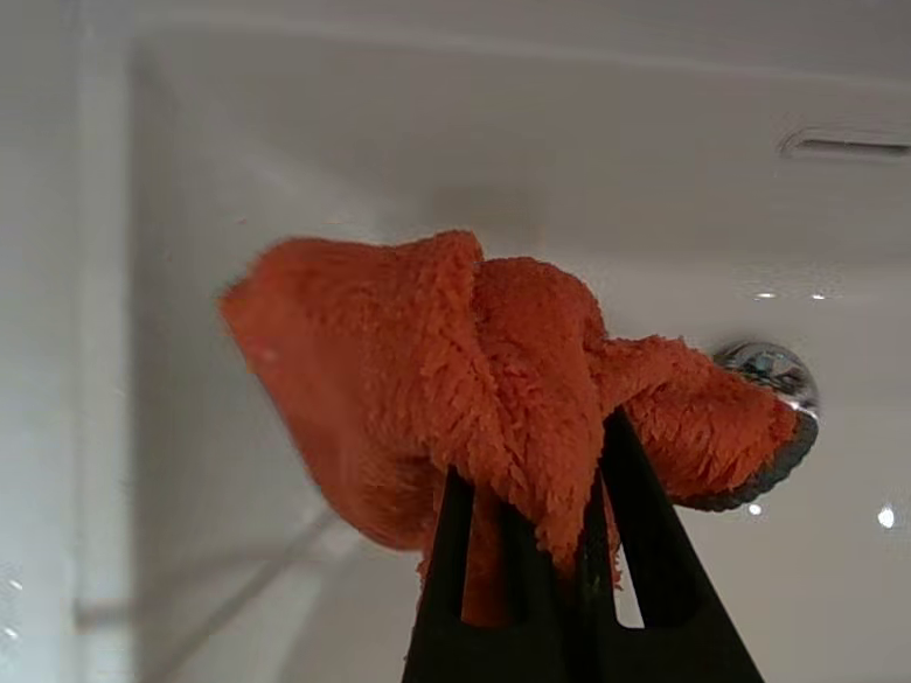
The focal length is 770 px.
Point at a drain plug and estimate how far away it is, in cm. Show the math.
Pixel: (772, 364)
Opposite edges: (731, 344), (818, 394)
Apparent span = √((818 − 731)² + (394 − 344)²) = 100 px
Real span ≈ 5.7 cm
Depth = focal length × real span / apparent span = 770 × 5.7 / 100 = 43.9 cm
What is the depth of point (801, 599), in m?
0.407
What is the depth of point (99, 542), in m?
0.235
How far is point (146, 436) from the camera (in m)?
0.248
